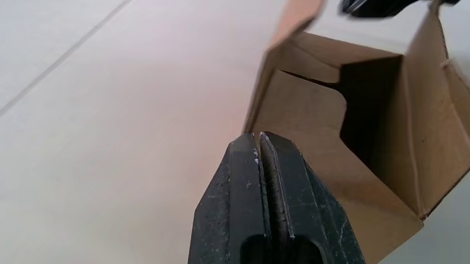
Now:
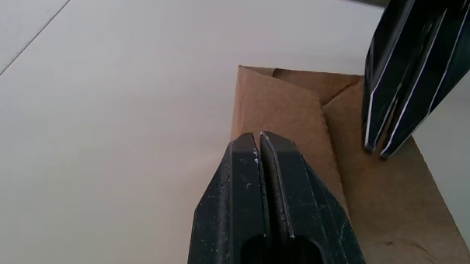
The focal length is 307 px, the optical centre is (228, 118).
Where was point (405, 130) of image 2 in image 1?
moved
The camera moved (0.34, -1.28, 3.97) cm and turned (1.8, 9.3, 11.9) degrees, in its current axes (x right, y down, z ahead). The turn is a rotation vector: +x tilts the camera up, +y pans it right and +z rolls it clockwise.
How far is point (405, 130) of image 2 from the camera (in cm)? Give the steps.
Match in image 1: it moved, so can't triangulate
Depth by eye ≈ 9.1 cm
